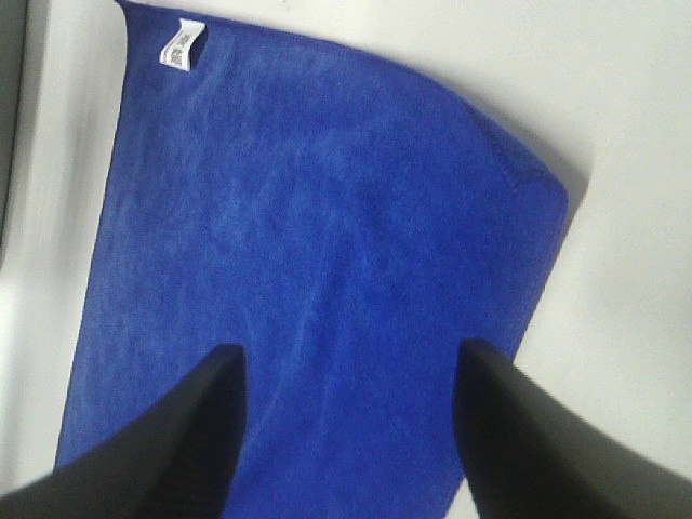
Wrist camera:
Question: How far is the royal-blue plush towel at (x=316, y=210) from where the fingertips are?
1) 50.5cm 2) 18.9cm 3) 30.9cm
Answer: 2) 18.9cm

